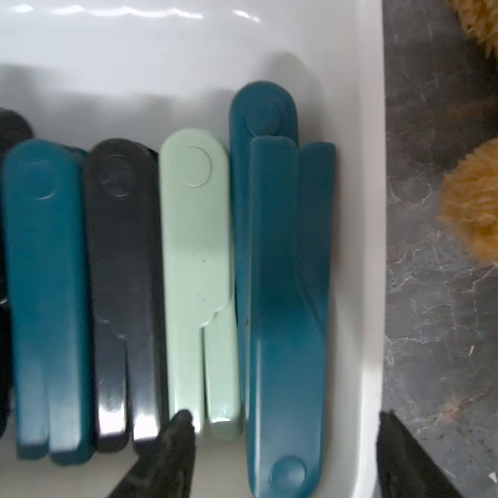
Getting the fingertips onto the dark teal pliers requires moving 0 cm left, 1 cm up and 4 cm forward.
